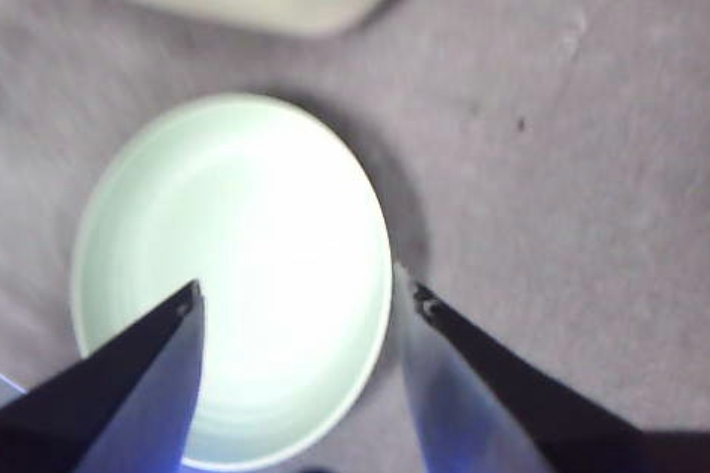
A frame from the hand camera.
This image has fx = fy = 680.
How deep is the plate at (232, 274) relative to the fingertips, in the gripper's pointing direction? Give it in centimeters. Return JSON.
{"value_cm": 22.9}
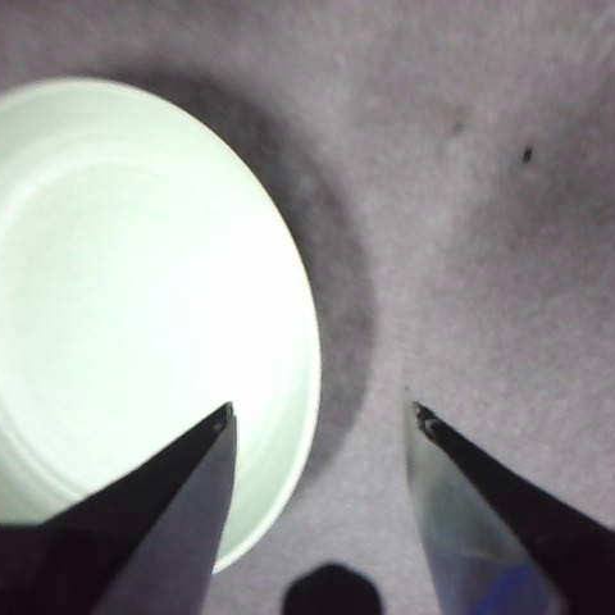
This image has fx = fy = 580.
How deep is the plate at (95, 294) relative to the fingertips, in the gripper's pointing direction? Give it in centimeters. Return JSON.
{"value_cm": 11.6}
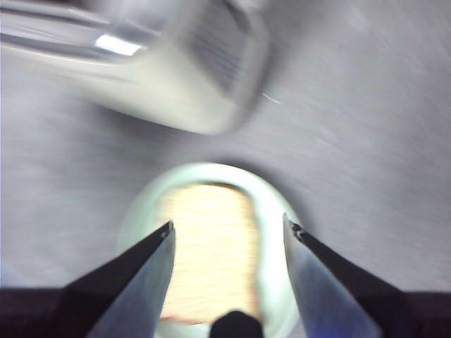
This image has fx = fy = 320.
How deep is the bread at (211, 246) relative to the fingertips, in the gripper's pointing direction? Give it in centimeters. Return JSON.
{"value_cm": 17.3}
